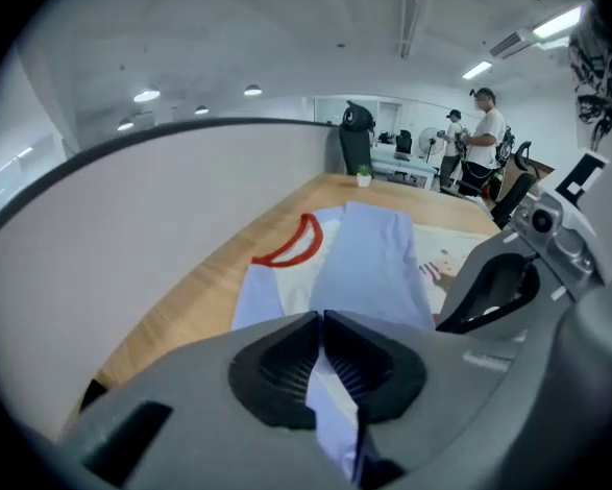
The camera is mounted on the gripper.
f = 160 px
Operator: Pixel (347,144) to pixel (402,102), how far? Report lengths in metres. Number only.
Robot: 5.069
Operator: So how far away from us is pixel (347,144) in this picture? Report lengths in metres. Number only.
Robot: 0.719
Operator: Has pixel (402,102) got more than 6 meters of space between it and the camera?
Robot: No.
